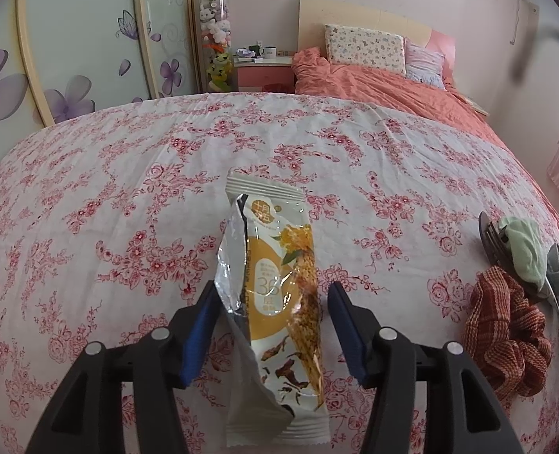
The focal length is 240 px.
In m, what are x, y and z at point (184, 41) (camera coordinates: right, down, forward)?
(-0.726, -1.454, 1.349)

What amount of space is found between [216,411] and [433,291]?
0.141 metres

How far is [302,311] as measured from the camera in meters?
0.104

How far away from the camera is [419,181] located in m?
0.194

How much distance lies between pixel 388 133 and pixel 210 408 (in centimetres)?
29.3

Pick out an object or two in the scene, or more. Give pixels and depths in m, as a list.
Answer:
- pink-flowered white bedsheet (120, 195): 0.169 m

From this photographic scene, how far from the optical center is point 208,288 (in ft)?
0.339

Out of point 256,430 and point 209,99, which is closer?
point 256,430

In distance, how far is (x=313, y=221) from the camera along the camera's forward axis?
0.520 feet

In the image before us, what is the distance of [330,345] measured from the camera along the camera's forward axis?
108 mm

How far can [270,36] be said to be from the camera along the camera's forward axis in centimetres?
152.0

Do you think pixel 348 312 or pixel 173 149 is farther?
pixel 173 149

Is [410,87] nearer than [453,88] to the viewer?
Yes

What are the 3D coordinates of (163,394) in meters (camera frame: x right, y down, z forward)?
(-0.030, 0.044, 0.046)

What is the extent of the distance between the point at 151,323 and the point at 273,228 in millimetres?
85

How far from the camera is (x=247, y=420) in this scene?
7.4 centimetres

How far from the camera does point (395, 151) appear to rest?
8.72 inches

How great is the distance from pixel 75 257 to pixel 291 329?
0.160 metres
